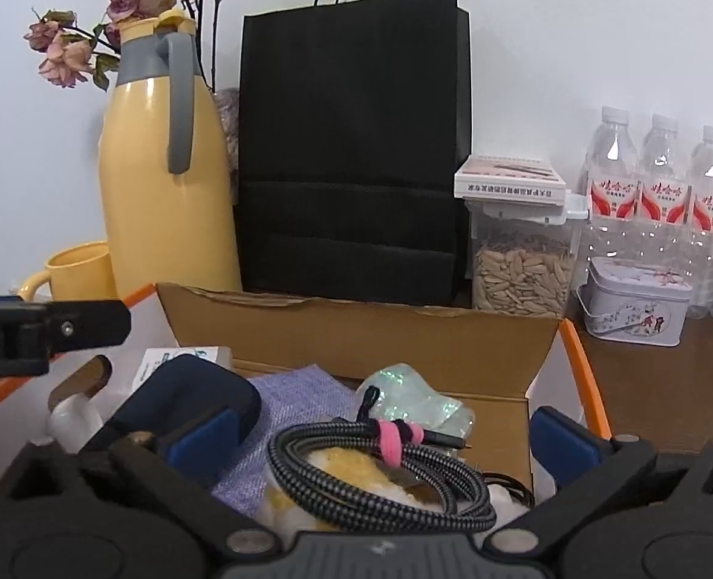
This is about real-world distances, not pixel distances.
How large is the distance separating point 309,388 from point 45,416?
18.5cm

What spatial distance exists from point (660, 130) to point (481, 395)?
1.190ft

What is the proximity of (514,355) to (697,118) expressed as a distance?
39.1 cm

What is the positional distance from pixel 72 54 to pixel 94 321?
0.456 metres

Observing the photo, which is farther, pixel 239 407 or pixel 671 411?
pixel 671 411

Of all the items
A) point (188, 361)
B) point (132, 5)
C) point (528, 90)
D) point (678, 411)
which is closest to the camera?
point (188, 361)

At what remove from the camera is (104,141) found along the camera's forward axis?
37.6 cm

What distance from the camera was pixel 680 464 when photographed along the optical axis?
0.070 metres

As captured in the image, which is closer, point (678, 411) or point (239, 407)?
point (239, 407)

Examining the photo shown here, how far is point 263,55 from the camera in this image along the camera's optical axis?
448 millimetres

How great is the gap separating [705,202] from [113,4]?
67.8 centimetres

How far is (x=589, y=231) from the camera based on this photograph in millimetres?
440

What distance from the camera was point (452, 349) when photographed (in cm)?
30.5

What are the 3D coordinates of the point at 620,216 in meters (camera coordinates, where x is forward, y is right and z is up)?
(0.420, 0.282, 0.081)

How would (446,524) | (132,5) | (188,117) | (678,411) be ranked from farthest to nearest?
(132,5) → (188,117) → (678,411) → (446,524)

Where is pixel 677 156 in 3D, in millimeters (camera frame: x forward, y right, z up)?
(396, 357, 154)

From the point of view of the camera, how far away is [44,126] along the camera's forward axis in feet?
2.473

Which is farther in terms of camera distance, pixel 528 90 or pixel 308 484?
pixel 528 90

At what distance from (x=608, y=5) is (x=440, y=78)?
0.807 feet

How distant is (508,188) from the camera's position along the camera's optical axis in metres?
0.359

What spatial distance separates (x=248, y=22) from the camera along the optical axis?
1.447 feet

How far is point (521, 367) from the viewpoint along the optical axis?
0.972ft

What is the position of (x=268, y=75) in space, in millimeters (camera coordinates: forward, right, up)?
(453, -100, 238)
